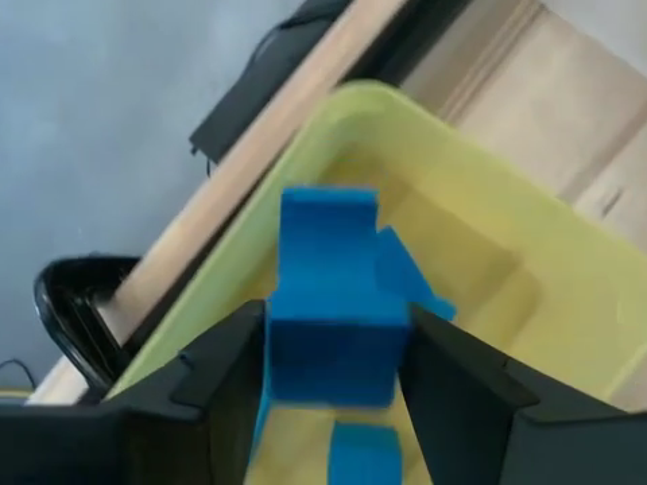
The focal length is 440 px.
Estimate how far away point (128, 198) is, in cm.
114.2
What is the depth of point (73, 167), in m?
1.17
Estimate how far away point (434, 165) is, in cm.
17.2
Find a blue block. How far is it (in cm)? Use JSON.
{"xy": [364, 445], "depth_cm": 17.4}
